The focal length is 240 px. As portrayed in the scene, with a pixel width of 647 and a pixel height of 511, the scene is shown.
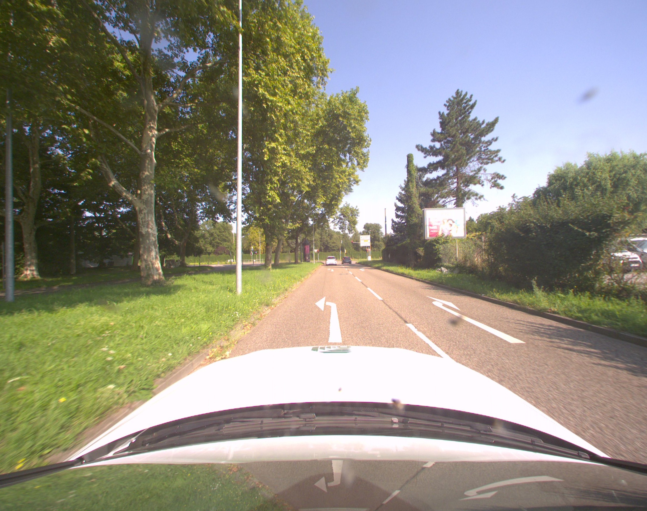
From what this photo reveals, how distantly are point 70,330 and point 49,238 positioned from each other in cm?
2887

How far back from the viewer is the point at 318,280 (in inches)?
591

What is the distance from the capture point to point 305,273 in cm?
1819

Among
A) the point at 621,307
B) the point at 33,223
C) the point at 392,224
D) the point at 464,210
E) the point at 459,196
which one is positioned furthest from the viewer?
the point at 392,224

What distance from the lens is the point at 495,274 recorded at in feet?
36.9

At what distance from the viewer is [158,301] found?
591cm

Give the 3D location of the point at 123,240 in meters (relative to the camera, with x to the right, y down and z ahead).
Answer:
(-34.27, -2.27, 40.64)

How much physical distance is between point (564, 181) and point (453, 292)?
2536 centimetres

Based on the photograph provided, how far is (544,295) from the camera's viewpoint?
7053 millimetres

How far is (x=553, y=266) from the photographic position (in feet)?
25.0

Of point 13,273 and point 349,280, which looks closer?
point 13,273

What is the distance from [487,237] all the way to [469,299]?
492 centimetres

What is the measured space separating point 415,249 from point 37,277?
31140 millimetres

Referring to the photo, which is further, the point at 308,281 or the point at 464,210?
the point at 464,210

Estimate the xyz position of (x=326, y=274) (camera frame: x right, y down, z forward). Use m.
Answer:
(-0.14, 1.67, 20.51)

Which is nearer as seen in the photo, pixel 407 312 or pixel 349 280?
pixel 407 312

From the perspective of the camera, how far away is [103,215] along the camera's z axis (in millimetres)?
34329

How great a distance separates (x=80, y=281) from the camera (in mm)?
18601

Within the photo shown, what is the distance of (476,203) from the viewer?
27148 mm

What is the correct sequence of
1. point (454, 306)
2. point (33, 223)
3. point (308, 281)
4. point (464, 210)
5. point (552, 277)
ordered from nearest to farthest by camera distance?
point (454, 306) → point (552, 277) → point (308, 281) → point (33, 223) → point (464, 210)

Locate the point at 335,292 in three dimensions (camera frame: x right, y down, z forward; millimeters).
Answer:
(317, 1561, 9973)

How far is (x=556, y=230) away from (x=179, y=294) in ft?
38.4

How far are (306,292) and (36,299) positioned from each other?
27.1ft
